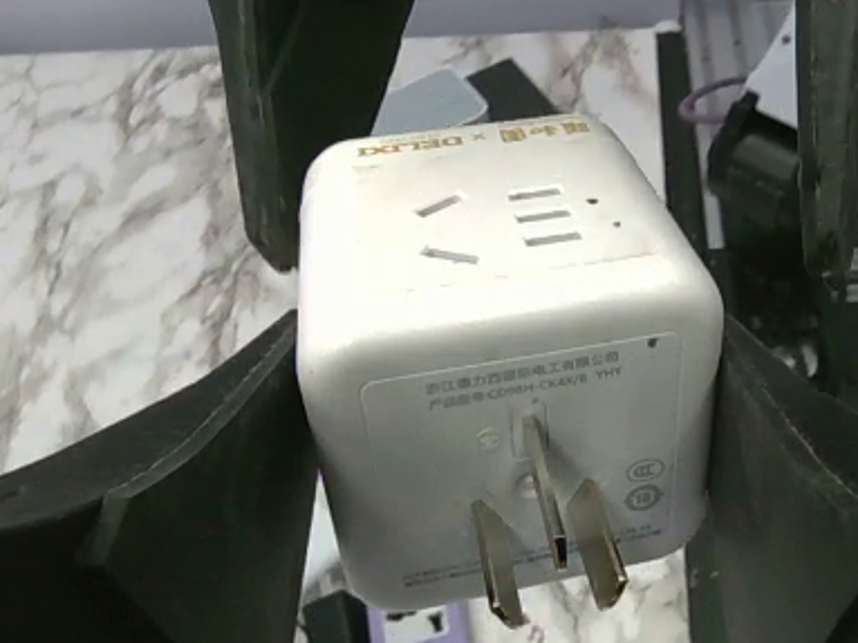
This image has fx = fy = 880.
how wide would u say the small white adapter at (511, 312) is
Approximately 0.054 metres.

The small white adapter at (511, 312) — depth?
Approximately 0.111 metres.

